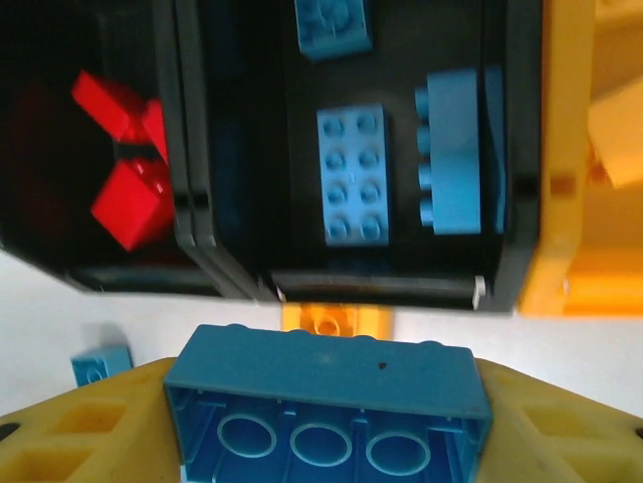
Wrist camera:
Q: distance from the blue lego @ (x=327, y=377) to the yellow container @ (x=568, y=201)? (in centimeters)
A: Straight line: 8.7 cm.
Q: At what distance from the camera does the surface at (x=637, y=135) appear? (in centimeters)
A: 14.1 cm from the camera.
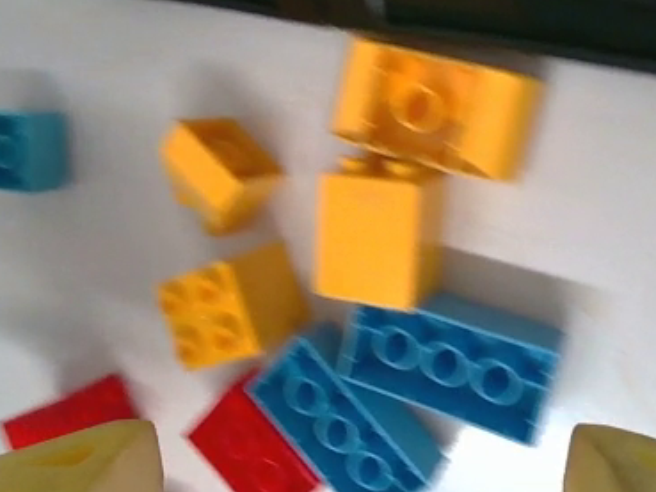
Q: distance from the surface at (x=420, y=201) to the surface at (x=265, y=230)? (in centimeters)
A: Straight line: 7.6 cm.
Q: At what distance from the camera does the blue bricks @ (x=452, y=368) appear? (in centimeters)
A: 21.8 cm from the camera.
